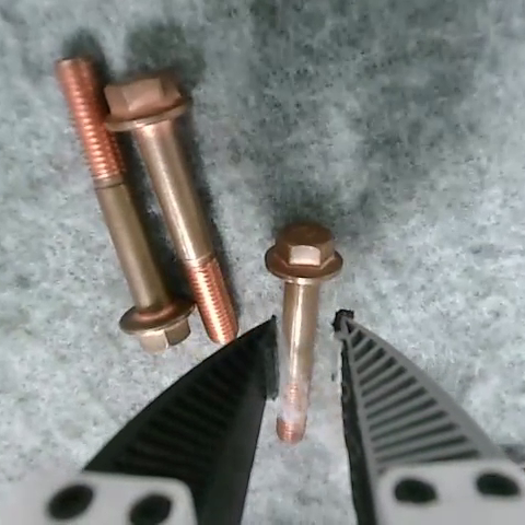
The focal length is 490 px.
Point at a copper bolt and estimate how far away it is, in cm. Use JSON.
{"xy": [156, 319], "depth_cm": 13.3}
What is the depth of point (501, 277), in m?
0.14
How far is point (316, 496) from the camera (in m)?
0.18
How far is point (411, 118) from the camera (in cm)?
12.5
